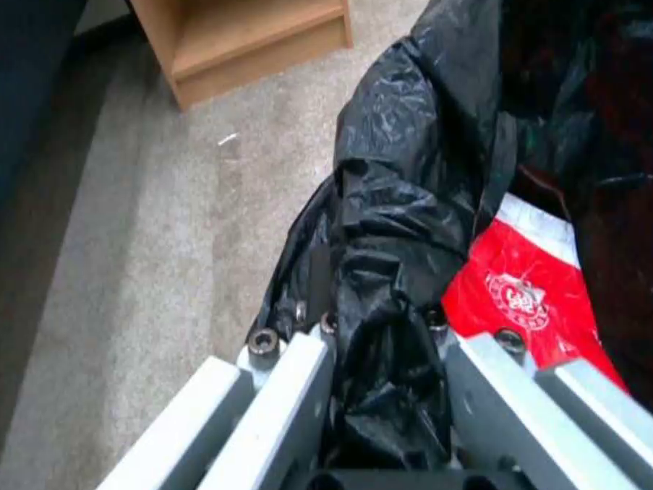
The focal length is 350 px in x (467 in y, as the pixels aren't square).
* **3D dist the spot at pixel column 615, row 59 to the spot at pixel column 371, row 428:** 7.1 inches
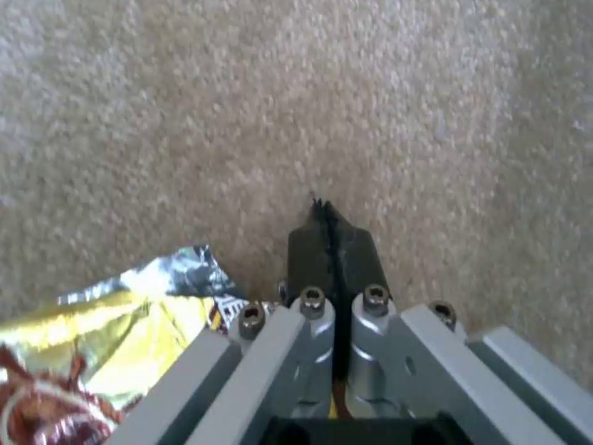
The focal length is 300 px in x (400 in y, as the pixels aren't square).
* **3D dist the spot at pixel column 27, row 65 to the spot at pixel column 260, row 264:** 4.0 inches
